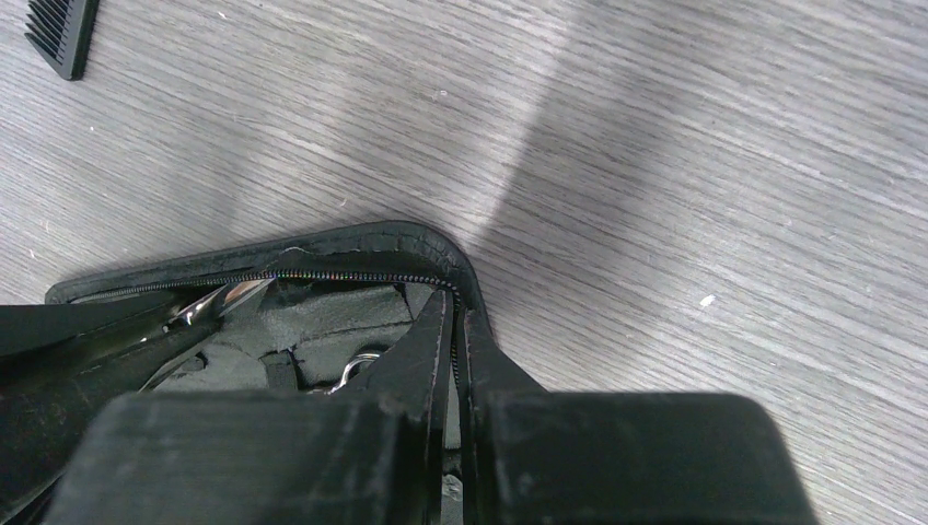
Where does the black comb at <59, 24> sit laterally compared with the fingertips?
Left: 13.5 cm.
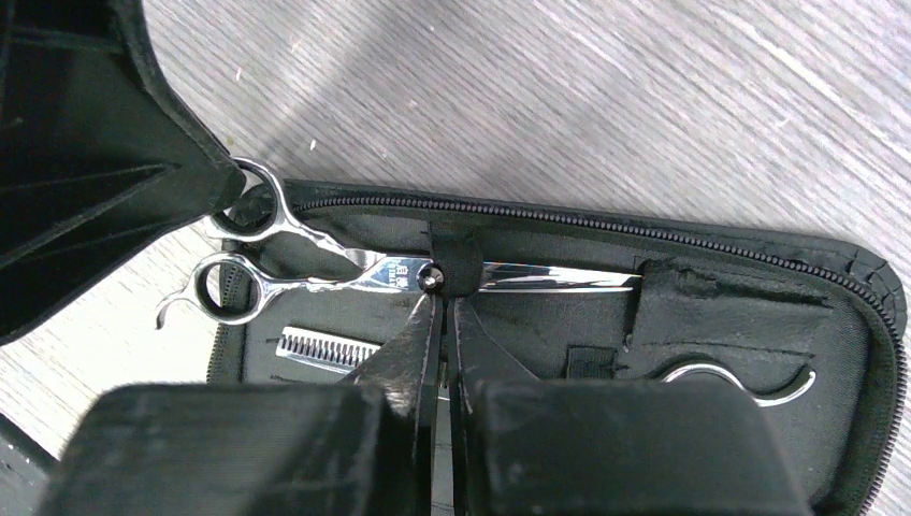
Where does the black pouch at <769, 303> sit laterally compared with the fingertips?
Right: 9.8 cm.
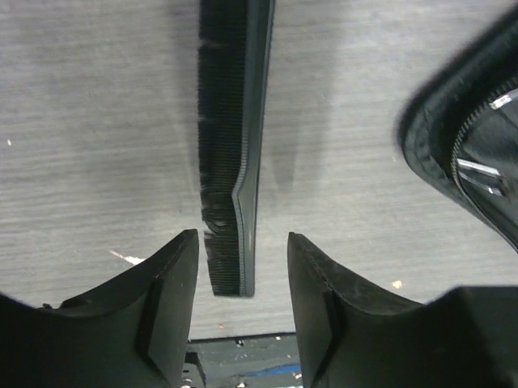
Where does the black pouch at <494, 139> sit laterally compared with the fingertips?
Right: 9.6 cm.
